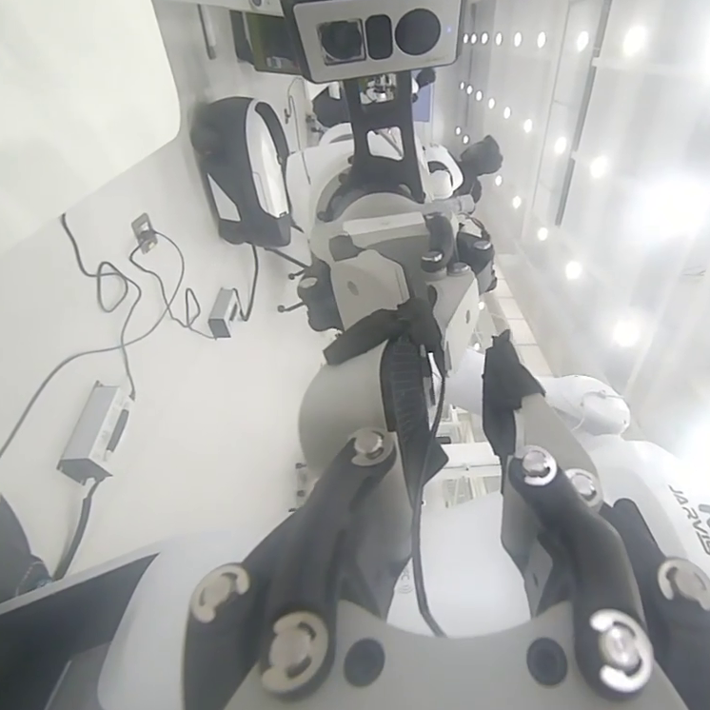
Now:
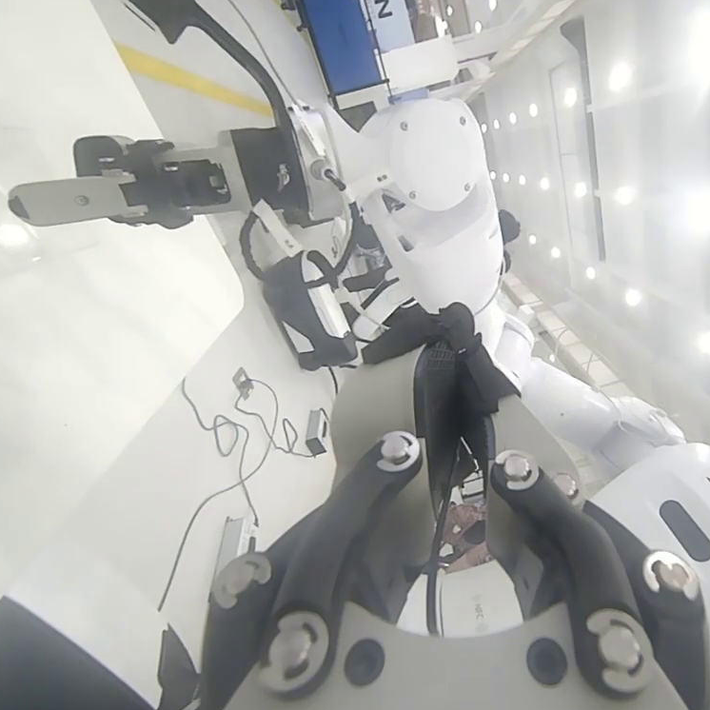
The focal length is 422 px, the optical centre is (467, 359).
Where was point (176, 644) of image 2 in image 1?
[8, 518]
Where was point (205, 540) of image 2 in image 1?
[61, 404]
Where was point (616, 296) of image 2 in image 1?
[558, 263]
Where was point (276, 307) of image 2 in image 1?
[203, 155]
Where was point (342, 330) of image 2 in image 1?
[279, 209]
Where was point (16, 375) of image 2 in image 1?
out of view
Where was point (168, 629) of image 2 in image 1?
[0, 501]
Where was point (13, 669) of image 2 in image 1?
out of view
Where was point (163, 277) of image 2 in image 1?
[70, 54]
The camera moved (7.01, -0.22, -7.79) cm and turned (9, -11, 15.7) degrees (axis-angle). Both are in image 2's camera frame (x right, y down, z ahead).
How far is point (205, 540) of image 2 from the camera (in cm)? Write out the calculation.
Match in image 1: (61, 404)
Lens distortion: small
With the camera's turn undone = (61, 404) rotated by (-9, 11, -15.7) degrees = (211, 549)
Disparity in y = 549 - 540 = 9 px, too small to triangulate
Depth by eye ≈ 139.0 cm
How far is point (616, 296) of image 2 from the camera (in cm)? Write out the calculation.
Match in image 1: (558, 263)
Lens distortion: small
With the camera's turn undone = (558, 263) rotated by (-9, 11, -15.7) degrees = (621, 294)
Disparity in x = 621 - 616 = 5 px, too small to triangulate
Depth by eye ≈ 619.3 cm
